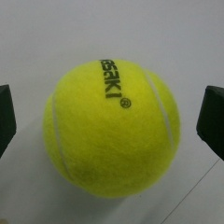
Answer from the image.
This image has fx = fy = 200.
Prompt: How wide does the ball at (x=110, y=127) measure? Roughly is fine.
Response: Roughly 6 cm

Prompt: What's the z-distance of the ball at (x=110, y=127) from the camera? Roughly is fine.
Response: Roughly 7 cm

